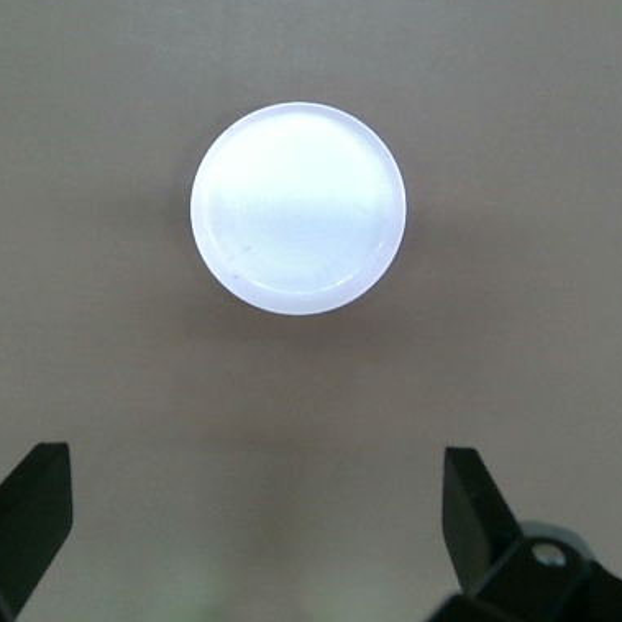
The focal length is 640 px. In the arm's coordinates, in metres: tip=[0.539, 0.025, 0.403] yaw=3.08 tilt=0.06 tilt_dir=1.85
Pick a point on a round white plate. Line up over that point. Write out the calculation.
Round white plate: pixel (297, 196)
Going straight down, the gripper lands at: (277, 218)
Offset right in the image ~ 0.018 m
Offset up in the image ~ 0.020 m
Image right, in the arm's axes = (cos(yaw), sin(yaw)) = (cos(3.08), sin(3.08)) = (-0.998, 0.062)
Image up, in the arm's axes = (-sin(yaw), cos(yaw)) = (-0.062, -0.998)
Move = offset right * image right + offset up * image up = 0.018 * (-0.998, 0.062) + 0.020 * (-0.062, -0.998) = (-0.019, -0.019) m
Goal = tip + move = (0.539, 0.025) + (-0.019, -0.019) = (0.520, 0.006) m
Distance to move = sqrt((-0.019)**2 + (-0.019)**2) = 0.027 m
Lined up to begin with (within 0.02 m)? 0.027 >= 0.02, so no
